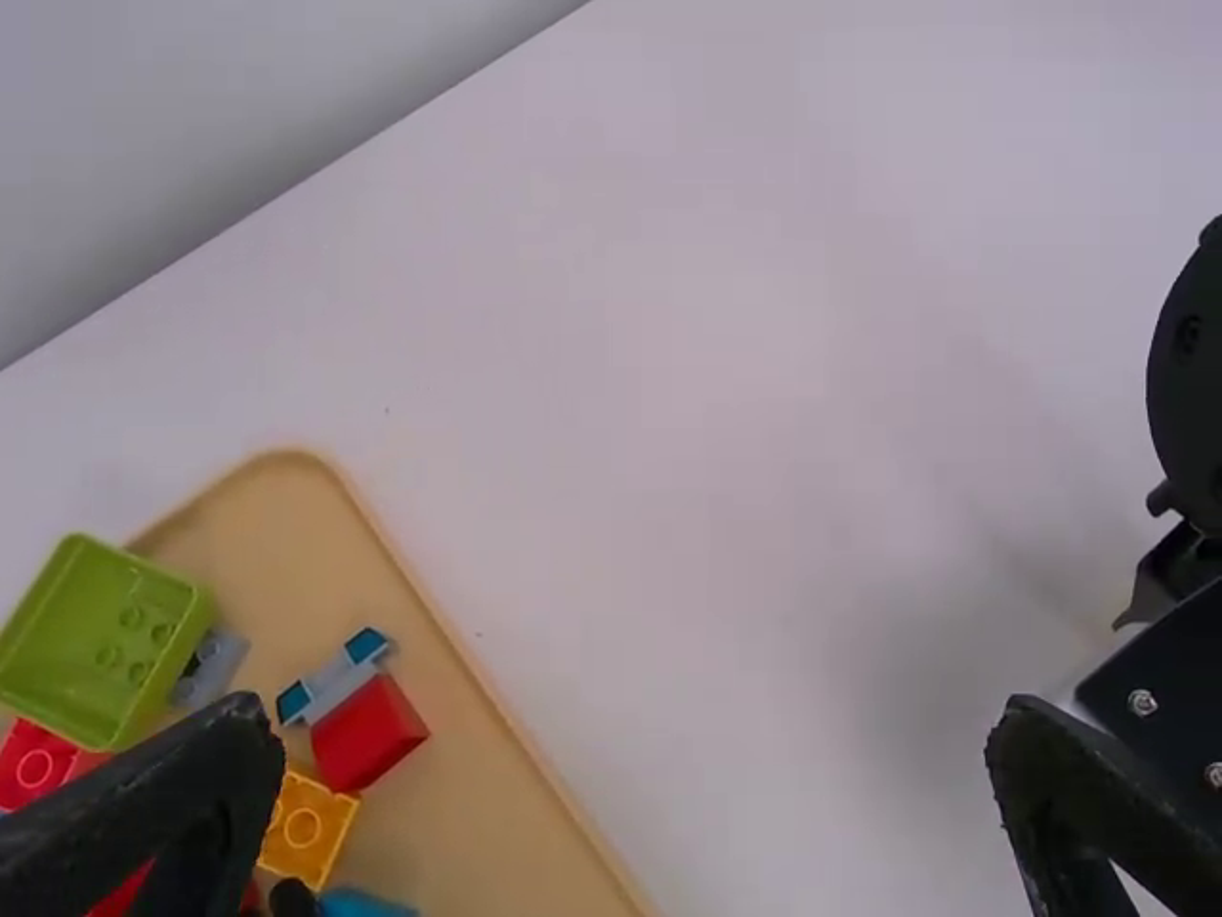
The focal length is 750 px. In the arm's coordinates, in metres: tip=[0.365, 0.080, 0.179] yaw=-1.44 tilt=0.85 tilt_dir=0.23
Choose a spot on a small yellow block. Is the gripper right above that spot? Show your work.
Small yellow block: at (308, 828)
Going straight down, the gripper lands at: (695, 756)
Error right in the picture ≈ -0.140 m
Error up in the picture ≈ -0.024 m
Picture right, in the arm's axes = (cos(yaw), sin(yaw)) = (cos(-1.44), sin(-1.44)) = (0.130, -0.991)
Picture up, in the arm's axes = (-sin(yaw), cos(yaw)) = (0.991, 0.130)
Move = error right × picture right + error up × picture up = -0.140 × (0.130, -0.991) + (-0.024) × (0.991, 0.130) = (-0.042, 0.136) m
New position = tip + move = (0.365, 0.080) + (-0.042, 0.136) = (0.323, 0.216) m
Length of the move = √((-0.042)² + 0.136²) = 0.142 m
Lined up (within 0.02 m)? 0.142 ≥ 0.02, so no
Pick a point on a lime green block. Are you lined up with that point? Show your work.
Lime green block: at (105, 644)
Going straight down, the gripper lands at: (695, 756)
Error right in the picture ≈ -0.232 m
Error up in the picture ≈ 0.043 m
Picture right, in the arm's axes = (cos(yaw), sin(yaw)) = (cos(-1.44), sin(-1.44)) = (0.130, -0.991)
Picture up, in the arm's axes = (-sin(yaw), cos(yaw)) = (0.991, 0.130)
Move = error right × picture right + error up × picture up = -0.232 × (0.130, -0.991) + 0.043 × (0.991, 0.130) = (0.012, 0.236) m
New position = tip + move = (0.365, 0.080) + (0.012, 0.236) = (0.377, 0.316) m
Length of the move = √(0.012² + 0.236²) = 0.236 m
Lined up (within 0.02 m)? 0.236 ≥ 0.02, so no
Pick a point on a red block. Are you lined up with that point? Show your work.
Red block: at (367, 730)
Going straight down, the gripper lands at: (695, 756)
Error right in the picture ≈ -0.121 m
Error up in the picture ≈ 0.010 m
Picture right, in the arm's axes = (cos(yaw), sin(yaw)) = (cos(-1.44), sin(-1.44)) = (0.130, -0.991)
Picture up, in the arm's axes = (-sin(yaw), cos(yaw)) = (0.991, 0.130)
Move = error right × picture right + error up × picture up = -0.121 × (0.130, -0.991) + 0.010 × (0.991, 0.130) = (-0.006, 0.121) m
New position = tip + move = (0.365, 0.080) + (-0.006, 0.121) = (0.359, 0.201) m
Length of the move = √((-0.006)² + 0.121²) = 0.121 m
Lined up (within 0.02 m)? 0.121 ≥ 0.02, so no
